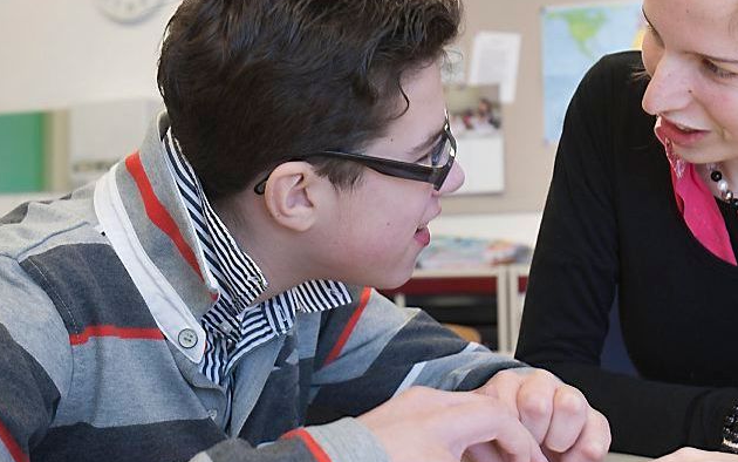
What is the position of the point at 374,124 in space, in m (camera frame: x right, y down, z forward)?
(0.01, -0.10, 1.11)

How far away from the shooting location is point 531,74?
14.7 feet

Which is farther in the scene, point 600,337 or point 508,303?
point 508,303

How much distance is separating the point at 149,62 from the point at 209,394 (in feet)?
13.8

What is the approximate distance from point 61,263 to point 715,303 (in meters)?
0.77

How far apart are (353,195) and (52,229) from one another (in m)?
0.28

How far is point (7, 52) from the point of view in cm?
530

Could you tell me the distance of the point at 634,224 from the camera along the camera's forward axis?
144 centimetres

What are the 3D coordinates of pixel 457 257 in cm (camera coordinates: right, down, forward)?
(32, 9, 417)

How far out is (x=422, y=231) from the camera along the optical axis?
1.20 metres

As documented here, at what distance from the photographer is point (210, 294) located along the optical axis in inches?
41.3

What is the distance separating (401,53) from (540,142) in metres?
3.42

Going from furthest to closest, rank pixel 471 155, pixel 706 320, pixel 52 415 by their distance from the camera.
pixel 471 155 → pixel 706 320 → pixel 52 415

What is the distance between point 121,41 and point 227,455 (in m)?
4.59

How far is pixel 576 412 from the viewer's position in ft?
3.34

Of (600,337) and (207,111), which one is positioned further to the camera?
(600,337)

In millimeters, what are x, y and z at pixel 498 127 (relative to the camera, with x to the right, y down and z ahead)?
(503, -403, 4538)

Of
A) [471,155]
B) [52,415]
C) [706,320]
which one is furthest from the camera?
[471,155]

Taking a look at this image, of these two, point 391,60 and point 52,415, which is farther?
point 391,60

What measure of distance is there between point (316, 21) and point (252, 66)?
0.07 meters

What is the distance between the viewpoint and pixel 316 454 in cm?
77

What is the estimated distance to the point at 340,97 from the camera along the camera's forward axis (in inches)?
43.0

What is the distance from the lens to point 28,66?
5263 mm
